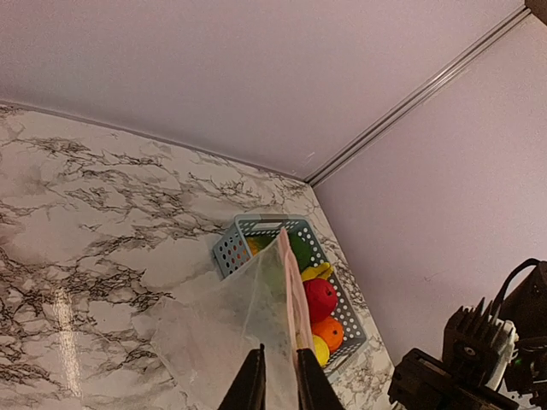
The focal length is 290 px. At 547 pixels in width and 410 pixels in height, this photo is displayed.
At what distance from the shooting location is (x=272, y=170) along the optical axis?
0.806m

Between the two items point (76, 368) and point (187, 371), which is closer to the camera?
point (76, 368)

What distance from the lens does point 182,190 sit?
20.09 inches

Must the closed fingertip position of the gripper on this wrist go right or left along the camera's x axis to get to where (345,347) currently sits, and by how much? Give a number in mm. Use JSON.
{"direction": "right", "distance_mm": 126}

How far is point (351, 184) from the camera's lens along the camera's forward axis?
0.886m

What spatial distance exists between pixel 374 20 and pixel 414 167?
0.425 m

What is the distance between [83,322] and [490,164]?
89.4 centimetres

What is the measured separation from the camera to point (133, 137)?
490 millimetres

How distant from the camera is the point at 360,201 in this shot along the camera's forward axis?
860 mm

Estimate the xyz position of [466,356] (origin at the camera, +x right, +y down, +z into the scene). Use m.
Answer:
(0.103, 0.080, 0.122)

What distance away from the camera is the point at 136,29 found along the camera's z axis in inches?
13.88

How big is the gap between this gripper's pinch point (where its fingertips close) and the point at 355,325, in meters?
0.491

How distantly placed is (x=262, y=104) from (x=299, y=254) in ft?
1.087

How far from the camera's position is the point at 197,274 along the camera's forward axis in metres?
0.432

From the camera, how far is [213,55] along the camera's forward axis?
0.455m

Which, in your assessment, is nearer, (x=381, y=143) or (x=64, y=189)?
(x=64, y=189)

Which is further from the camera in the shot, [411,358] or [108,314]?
[108,314]

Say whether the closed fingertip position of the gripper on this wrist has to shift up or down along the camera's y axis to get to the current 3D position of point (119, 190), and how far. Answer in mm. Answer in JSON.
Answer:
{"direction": "up", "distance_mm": 86}

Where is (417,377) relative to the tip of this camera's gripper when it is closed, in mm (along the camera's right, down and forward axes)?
(96, 64, 70)

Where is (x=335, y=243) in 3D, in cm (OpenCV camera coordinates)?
(16.5, 9.5, 83.1)

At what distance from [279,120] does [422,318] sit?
2.097 feet

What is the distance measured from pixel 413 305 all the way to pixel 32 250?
83.2 cm

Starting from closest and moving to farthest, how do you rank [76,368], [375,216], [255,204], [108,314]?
[76,368]
[108,314]
[255,204]
[375,216]

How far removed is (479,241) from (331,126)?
0.503 metres

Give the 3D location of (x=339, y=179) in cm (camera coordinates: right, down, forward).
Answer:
(19.6, -10.0, 91.6)

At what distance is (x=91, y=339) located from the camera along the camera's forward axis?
0.859 ft

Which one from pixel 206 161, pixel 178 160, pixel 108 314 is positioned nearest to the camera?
pixel 108 314
